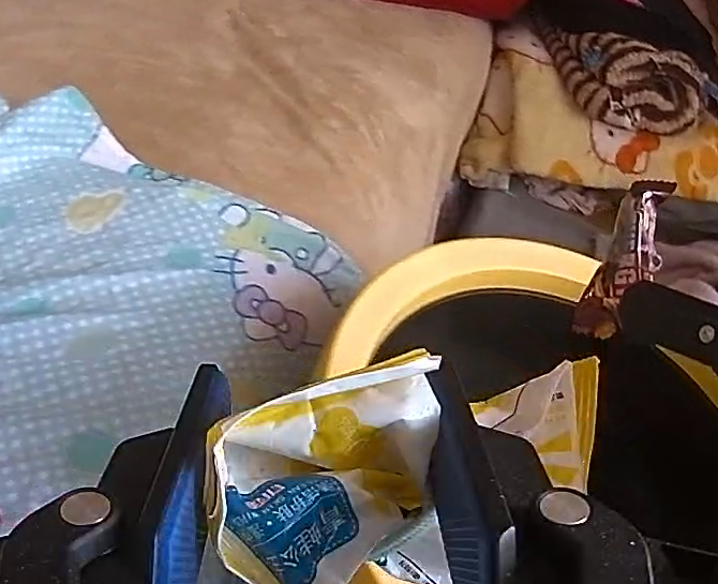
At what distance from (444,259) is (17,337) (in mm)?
210

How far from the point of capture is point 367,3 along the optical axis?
74.9 cm

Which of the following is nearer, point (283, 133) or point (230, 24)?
point (283, 133)

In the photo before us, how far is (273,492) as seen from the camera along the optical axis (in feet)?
0.36

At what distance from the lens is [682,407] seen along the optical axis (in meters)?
0.36

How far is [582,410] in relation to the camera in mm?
154

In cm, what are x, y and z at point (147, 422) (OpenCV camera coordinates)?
(-8.7, 5.6, 26.2)

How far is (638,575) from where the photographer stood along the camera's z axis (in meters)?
0.07

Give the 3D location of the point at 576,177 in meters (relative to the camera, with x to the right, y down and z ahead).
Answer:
(0.285, -0.145, 0.822)

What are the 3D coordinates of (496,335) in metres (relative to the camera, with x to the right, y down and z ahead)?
(0.079, 0.026, 0.376)

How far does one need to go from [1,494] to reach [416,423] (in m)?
0.19

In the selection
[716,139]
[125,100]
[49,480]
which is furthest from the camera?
[716,139]

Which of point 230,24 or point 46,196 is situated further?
point 230,24

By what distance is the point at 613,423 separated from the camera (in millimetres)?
387

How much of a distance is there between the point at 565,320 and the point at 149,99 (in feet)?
1.09

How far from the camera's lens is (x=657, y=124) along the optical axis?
768mm

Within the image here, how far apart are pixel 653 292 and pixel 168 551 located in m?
0.18

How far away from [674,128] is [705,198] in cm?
11.0

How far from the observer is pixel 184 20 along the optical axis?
1.945ft

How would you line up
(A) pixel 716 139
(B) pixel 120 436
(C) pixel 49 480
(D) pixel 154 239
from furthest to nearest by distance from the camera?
1. (A) pixel 716 139
2. (D) pixel 154 239
3. (B) pixel 120 436
4. (C) pixel 49 480

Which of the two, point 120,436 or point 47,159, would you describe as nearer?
point 120,436

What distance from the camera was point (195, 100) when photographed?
47.8cm

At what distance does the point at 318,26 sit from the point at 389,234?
0.990 feet
